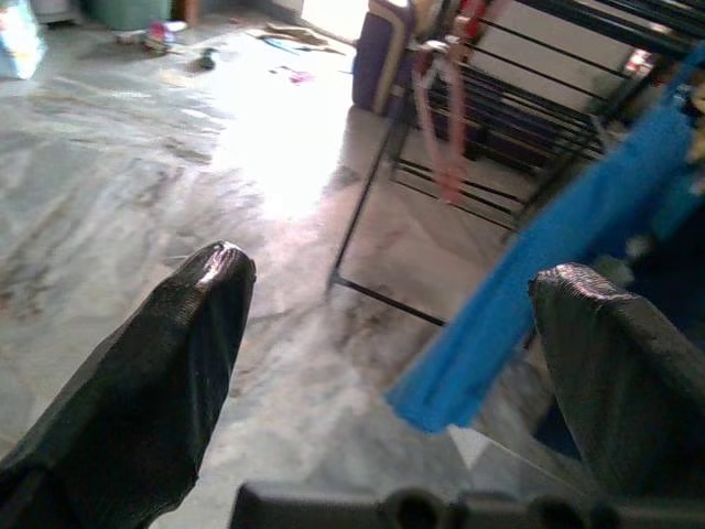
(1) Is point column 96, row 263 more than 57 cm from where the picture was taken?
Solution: Yes.
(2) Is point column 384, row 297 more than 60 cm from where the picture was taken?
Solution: Yes.
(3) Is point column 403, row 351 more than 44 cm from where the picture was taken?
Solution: Yes.
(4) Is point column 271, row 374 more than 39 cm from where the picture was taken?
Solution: Yes.
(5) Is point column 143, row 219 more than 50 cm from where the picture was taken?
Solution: Yes.
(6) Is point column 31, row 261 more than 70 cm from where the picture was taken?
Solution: Yes.
